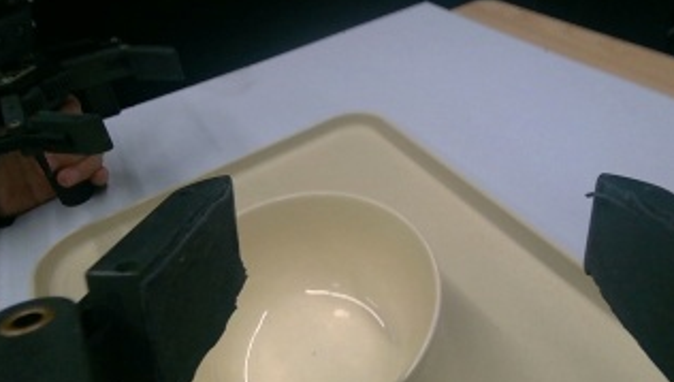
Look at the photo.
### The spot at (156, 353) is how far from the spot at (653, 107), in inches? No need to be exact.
16 in

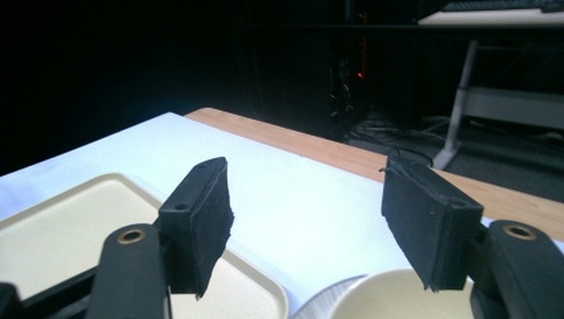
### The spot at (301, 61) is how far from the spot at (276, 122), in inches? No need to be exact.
15 in

